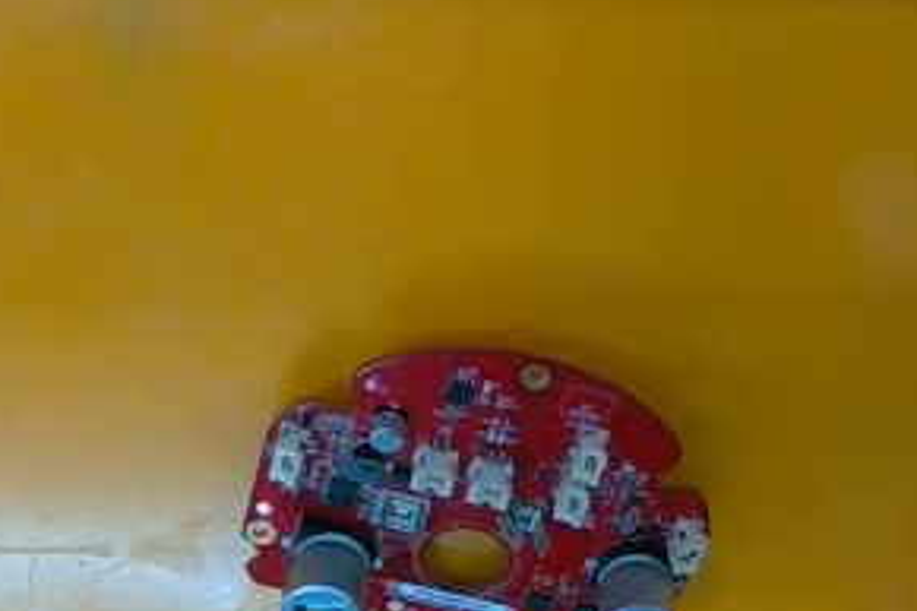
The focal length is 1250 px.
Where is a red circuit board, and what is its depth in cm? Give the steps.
Location: (561, 470)
Edge pixels: (248, 514), (706, 514)
Size in pixels = 706 - 248 = 458 px
Real size ~ 9.3 cm
Distance from the camera = focal length * real size / size in pixels = 1250 * 9.3 / 458 = 25.4 cm
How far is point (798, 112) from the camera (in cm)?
23.5
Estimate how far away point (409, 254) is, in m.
0.242
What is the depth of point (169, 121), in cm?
23.0
